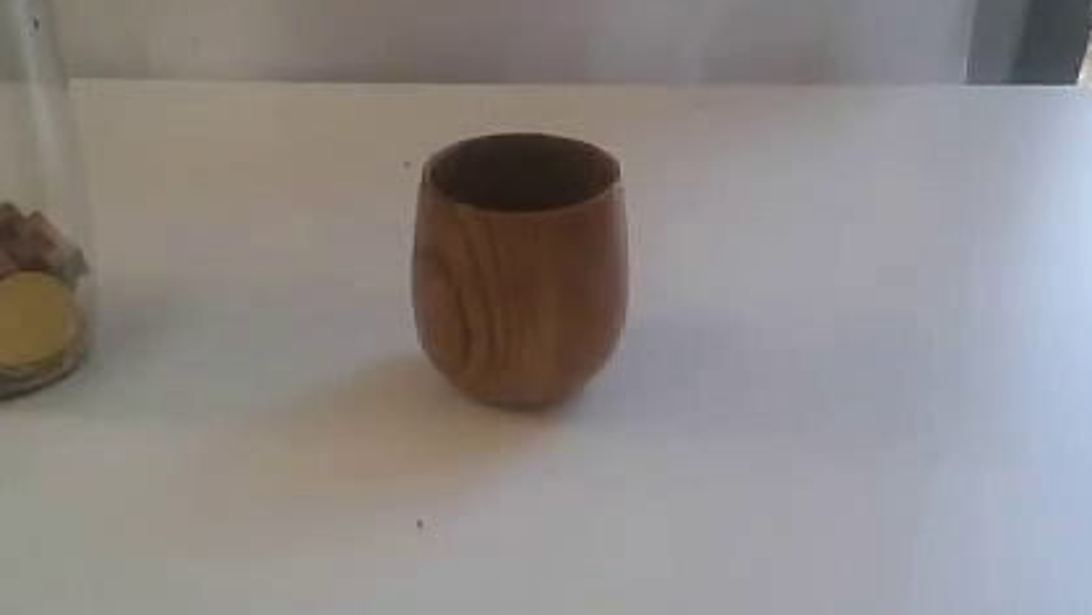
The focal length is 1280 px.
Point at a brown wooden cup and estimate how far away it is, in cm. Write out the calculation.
Pixel: (517, 269)
Opposite edges: (521, 134), (521, 410)
Span in pixels = 410 − 134 = 276 px
Physical span ≈ 9.5 cm
Depth = focal length × physical span / span in pixels = 1280 × 9.5 / 276 = 44.1 cm
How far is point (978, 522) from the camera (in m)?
0.398
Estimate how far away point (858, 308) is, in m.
0.510
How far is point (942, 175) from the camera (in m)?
0.616
